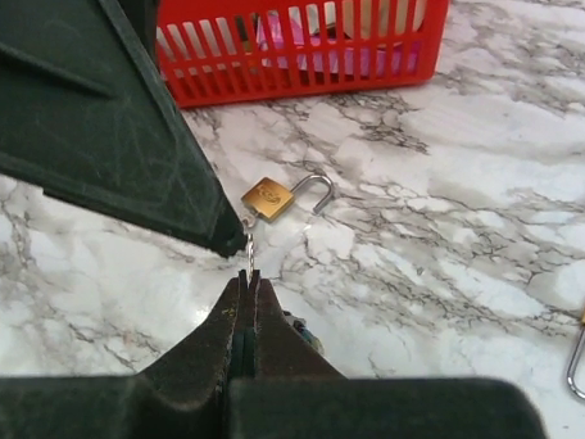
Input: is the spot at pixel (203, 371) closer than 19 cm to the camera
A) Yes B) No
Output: A) Yes
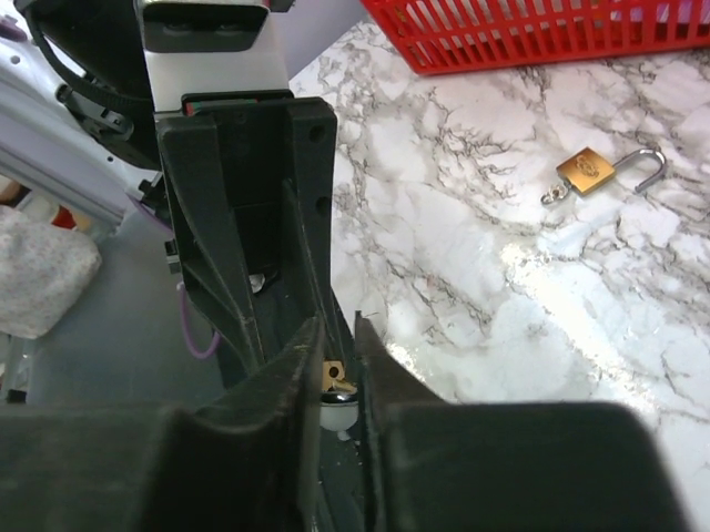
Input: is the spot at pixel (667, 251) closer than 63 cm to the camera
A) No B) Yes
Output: B) Yes
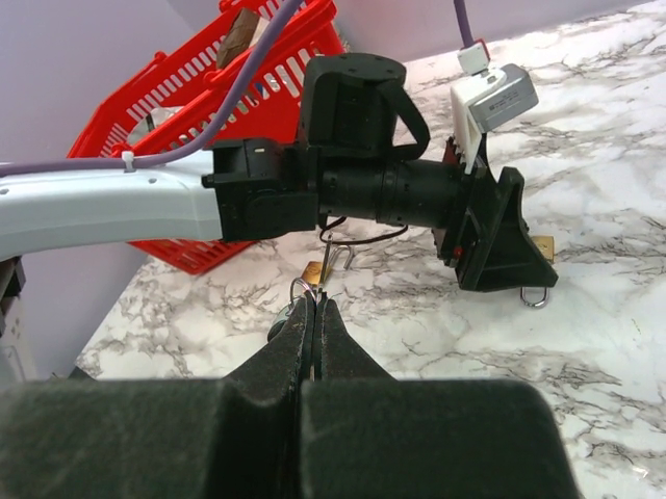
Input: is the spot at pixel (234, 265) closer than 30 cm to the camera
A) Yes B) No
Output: B) No
